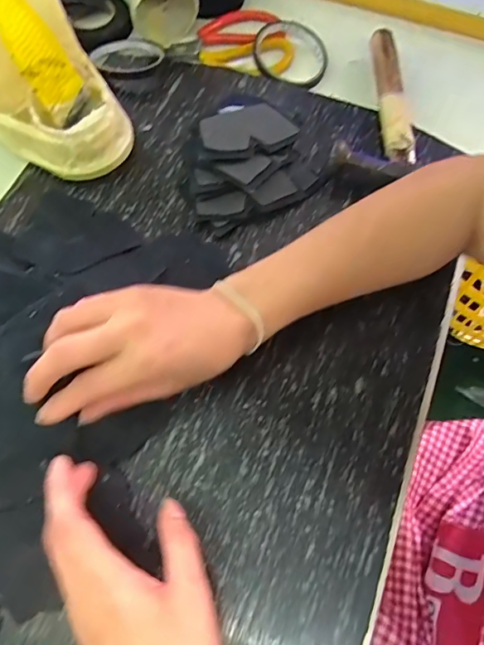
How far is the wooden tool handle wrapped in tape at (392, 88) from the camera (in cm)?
45.7
